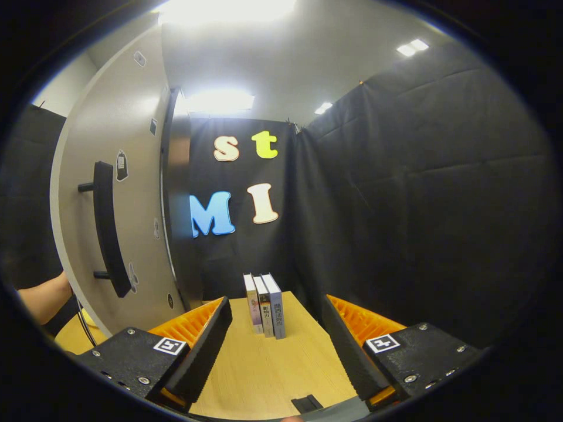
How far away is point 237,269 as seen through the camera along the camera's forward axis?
1.109m

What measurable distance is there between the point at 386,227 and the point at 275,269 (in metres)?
0.738

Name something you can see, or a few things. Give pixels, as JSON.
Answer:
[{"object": "door", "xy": [134, 176]}]

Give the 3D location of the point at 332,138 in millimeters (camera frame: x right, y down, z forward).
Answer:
(302, -491, 1012)

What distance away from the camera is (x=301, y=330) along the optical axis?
0.564 metres

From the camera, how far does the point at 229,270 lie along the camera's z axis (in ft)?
3.624

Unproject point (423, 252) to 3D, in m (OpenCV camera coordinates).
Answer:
(0.537, 0.173, 0.544)

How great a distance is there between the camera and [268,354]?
1.396ft

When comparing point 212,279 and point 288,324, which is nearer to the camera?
point 288,324

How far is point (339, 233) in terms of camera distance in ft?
3.246

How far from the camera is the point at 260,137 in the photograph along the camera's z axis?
128.2 centimetres

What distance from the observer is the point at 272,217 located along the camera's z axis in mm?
1205

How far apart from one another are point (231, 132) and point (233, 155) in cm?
22.3

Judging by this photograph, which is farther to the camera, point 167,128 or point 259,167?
point 259,167

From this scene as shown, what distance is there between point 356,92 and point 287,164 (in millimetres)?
745

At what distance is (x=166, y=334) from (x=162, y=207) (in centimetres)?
46.1

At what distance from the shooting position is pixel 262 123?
1305 mm

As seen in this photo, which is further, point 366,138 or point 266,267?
point 266,267
